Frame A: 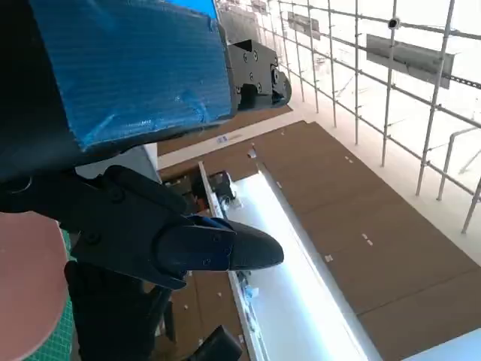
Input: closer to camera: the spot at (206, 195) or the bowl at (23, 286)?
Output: The bowl at (23, 286)
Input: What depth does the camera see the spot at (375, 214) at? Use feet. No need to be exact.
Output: 8 ft
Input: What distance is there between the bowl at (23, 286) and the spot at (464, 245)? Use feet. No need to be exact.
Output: 9 ft
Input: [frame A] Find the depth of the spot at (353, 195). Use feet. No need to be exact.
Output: 9 ft
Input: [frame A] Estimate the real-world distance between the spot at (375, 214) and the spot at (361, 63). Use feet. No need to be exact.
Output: 6 ft
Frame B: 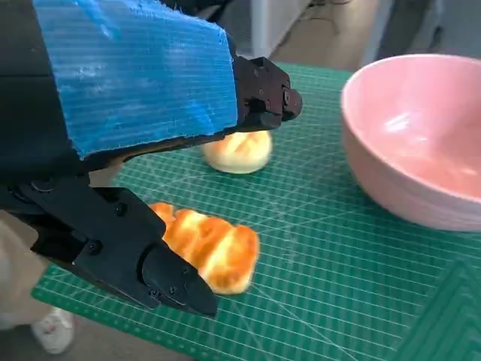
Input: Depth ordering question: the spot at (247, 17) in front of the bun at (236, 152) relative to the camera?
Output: No
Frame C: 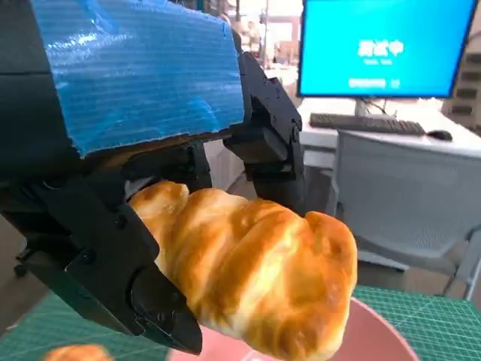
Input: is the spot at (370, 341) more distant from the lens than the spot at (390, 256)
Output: No
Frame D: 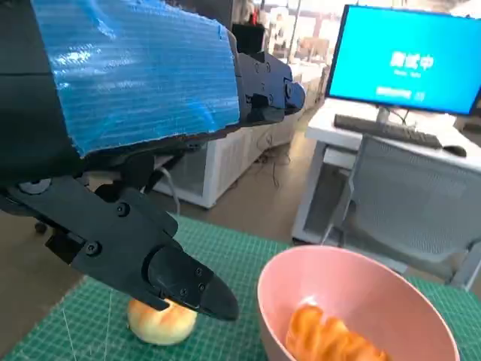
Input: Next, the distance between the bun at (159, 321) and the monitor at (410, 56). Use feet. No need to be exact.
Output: 4 ft
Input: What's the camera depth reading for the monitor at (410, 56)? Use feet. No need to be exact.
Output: 3 ft
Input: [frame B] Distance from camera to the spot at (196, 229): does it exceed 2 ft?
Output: No
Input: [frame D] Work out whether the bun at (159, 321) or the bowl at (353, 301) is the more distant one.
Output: The bowl
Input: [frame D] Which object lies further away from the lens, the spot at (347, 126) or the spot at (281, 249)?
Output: The spot at (347, 126)
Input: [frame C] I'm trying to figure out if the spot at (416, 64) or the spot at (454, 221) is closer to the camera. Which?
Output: The spot at (454, 221)
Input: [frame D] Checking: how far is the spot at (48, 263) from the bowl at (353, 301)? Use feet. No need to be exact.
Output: 5 ft
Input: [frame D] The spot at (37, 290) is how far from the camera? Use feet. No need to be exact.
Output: 4 ft
